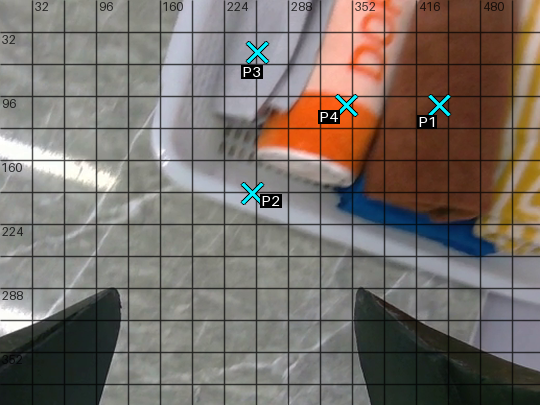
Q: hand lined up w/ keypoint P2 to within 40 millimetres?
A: no
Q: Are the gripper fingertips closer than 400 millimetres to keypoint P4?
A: yes
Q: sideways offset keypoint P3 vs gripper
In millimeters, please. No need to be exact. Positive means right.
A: +9
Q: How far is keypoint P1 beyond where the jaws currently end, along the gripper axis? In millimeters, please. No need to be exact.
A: 173
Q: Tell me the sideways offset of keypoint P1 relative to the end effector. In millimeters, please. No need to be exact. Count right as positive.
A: +134
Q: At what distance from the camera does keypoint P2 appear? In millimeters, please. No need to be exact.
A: 284
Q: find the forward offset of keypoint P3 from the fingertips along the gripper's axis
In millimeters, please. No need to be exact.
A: 235
